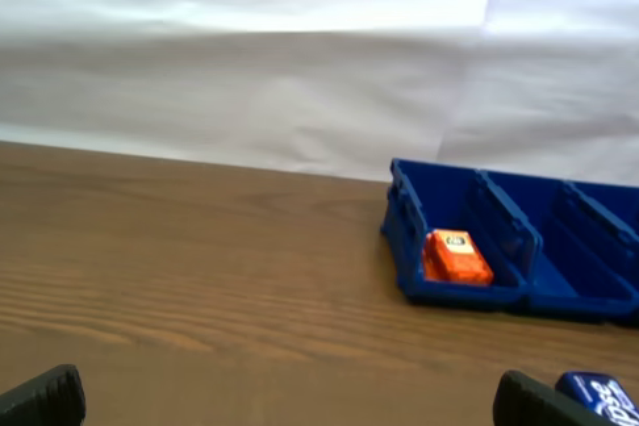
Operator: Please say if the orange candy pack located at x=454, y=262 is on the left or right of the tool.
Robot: right
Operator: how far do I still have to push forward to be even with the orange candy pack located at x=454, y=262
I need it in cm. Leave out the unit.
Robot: 26.2
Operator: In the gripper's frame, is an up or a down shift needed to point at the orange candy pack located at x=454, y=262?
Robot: down
